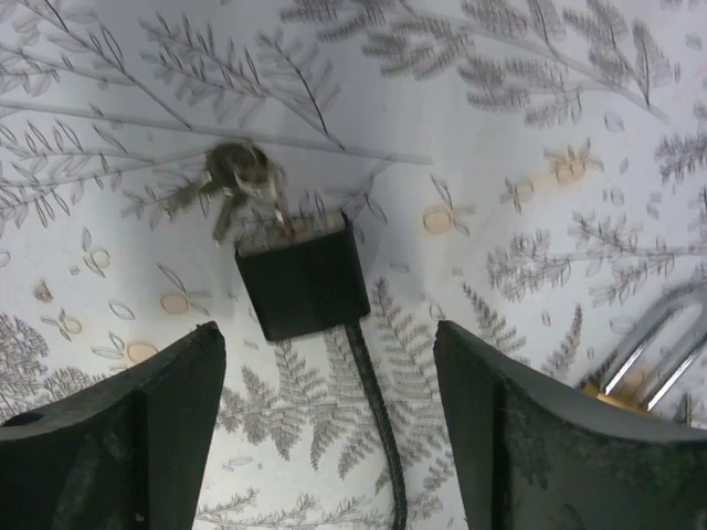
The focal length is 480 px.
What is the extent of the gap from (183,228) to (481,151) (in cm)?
9.1

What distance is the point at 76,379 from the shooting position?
162 mm

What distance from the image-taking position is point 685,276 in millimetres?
168

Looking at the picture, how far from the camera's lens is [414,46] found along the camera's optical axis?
0.419 ft

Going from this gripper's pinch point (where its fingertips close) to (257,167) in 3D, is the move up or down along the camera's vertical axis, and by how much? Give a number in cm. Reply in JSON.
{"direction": "up", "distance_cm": 4.8}

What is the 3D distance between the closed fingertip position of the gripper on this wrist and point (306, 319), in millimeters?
11

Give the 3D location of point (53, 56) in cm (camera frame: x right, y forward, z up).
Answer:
(-7.7, 11.9, 5.4)

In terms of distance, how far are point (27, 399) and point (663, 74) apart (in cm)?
22.9

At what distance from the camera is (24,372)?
0.16 meters

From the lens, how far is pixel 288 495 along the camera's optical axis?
0.649ft

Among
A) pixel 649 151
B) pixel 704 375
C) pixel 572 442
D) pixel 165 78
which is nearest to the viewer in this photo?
pixel 572 442

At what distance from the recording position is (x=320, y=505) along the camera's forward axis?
0.20 meters

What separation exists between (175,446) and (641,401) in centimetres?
17.9

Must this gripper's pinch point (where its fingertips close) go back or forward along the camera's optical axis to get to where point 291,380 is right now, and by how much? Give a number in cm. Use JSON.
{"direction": "forward", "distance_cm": 2.3}

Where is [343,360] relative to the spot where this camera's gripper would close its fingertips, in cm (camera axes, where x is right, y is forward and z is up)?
(0.4, 2.1, -1.4)

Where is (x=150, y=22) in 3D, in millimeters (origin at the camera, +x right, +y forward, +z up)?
(-51, 118, 61)

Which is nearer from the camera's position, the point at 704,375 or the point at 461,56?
the point at 461,56

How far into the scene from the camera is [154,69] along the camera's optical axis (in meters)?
0.12

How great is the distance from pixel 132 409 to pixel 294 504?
14.3 centimetres

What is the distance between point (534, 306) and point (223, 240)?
0.11m

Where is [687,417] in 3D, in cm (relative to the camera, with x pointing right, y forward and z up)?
(13.5, 19.8, -6.2)

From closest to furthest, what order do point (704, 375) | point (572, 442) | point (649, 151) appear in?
point (572, 442)
point (649, 151)
point (704, 375)

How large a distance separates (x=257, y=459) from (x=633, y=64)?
7.23 inches

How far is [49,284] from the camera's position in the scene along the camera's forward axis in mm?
146

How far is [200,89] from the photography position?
126 millimetres

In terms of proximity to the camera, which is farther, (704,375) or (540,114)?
(704,375)

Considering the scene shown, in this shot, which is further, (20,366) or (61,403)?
(20,366)
